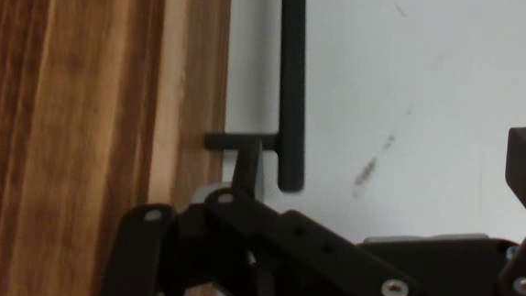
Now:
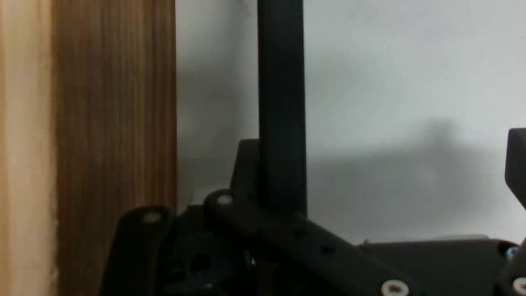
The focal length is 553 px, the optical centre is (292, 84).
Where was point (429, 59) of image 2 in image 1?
[520, 44]
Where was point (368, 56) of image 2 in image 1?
[480, 42]
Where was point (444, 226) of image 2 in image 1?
out of view
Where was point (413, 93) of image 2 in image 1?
[511, 65]
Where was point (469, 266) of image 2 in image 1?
on the gripper
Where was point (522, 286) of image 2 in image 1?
on the gripper
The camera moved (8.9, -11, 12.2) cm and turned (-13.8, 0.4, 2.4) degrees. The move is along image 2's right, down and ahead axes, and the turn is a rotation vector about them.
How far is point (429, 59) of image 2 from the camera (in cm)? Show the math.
In image 1: (520, 44)
Lens distortion: small
Corrected for the turn = (520, 44) rotated by (13.8, -0.4, -2.4) degrees = (522, -105)
Disparity in y = -105 - 59 = -164 px
Pixels from centre = -105 - 84 = -189 px
Depth = (focal length · move down - pixels from centre · move ahead) / disparity = (553 · (-11) - (-189) · 12.2) / (-164) = (-6083 - (-2305.8)) / (-164) = -3777.2 / (-164) = 23.0 cm
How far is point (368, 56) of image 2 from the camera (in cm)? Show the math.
In image 1: (480, 42)
Lens distortion: small
Corrected for the turn = (480, 42) rotated by (13.8, -0.4, -2.4) degrees = (480, -105)
Disparity in y = -105 - 56 = -161 px
Pixels from centre = -105 - 84 = -189 px
Depth = (focal length · move down - pixels from centre · move ahead) / disparity = (553 · (-11) - (-189) · 12.2) / (-161) = (-6083 - (-2305.8)) / (-161) = -3777.2 / (-161) = 23.5 cm
